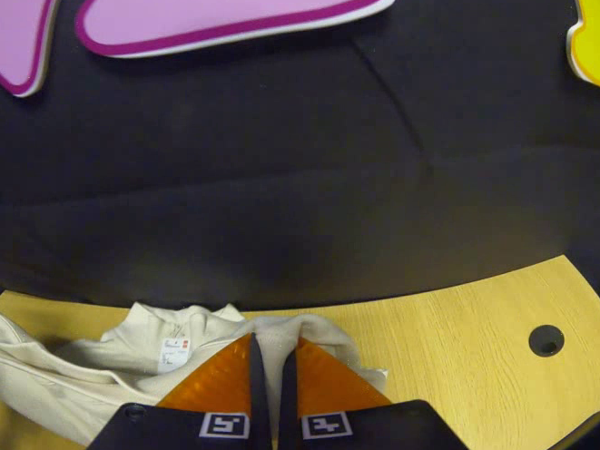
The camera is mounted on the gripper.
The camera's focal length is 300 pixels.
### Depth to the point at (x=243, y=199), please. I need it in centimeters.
19.2

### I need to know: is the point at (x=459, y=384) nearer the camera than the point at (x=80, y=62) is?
No.

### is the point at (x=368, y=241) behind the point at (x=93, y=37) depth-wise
Yes.

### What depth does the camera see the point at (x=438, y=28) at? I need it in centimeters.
11.2

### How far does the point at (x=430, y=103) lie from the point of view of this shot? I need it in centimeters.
14.9

